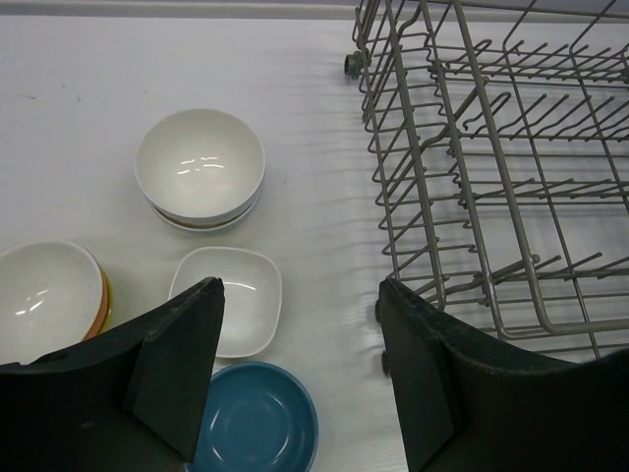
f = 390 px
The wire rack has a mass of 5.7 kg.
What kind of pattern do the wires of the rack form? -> An open grid with rows of prongs
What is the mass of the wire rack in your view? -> The wire rack has a mass of 5.7 kg.
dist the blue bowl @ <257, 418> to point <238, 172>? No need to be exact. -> 236mm.
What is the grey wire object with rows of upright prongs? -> A dish rack
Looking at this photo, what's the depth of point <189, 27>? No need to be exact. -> 518mm.
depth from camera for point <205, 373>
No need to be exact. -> 125mm.
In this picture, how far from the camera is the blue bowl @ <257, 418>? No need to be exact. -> 353mm.
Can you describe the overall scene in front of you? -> Several bowls and dishes sit on a white surface, some of them stacked. A wire rack with rows of prongs stands to the right. Two dark gripper fingers reach in from the bottom of the view.
